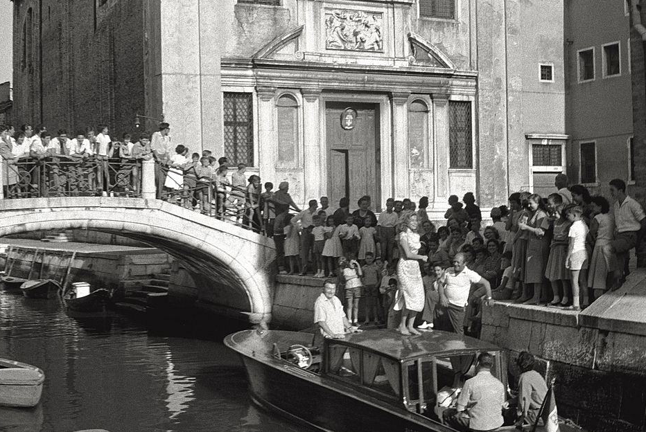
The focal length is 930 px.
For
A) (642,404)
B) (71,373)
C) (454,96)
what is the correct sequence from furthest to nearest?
(454,96) → (71,373) → (642,404)

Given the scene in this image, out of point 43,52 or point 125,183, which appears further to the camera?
point 43,52

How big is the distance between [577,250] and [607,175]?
1603cm

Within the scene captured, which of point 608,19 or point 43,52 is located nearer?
point 608,19

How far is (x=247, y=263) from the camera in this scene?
1956 centimetres

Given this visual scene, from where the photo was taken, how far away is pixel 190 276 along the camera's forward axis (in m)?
23.7

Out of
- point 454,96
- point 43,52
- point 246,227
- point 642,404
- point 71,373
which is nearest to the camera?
point 642,404

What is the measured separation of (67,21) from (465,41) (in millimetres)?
13278

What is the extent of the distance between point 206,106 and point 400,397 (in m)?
12.3

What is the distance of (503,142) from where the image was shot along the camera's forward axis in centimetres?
2419

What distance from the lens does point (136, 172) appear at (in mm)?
17961

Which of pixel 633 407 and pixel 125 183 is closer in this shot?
pixel 633 407

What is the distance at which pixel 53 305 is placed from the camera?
27797mm

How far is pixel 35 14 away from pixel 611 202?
76.6 ft

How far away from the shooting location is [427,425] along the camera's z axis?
9.66 m

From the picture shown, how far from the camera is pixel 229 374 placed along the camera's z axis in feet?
53.9

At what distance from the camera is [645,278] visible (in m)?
12.1

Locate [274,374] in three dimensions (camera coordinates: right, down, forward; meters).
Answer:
(-0.67, 2.20, 12.84)

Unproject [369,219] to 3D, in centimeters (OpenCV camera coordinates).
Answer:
(83, 7, 1659)

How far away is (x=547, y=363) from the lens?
12200 millimetres

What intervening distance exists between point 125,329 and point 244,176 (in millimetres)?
5517

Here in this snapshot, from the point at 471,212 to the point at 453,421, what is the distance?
22.6ft

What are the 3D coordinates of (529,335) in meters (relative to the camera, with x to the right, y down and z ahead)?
(2.81, 1.63, 12.65)
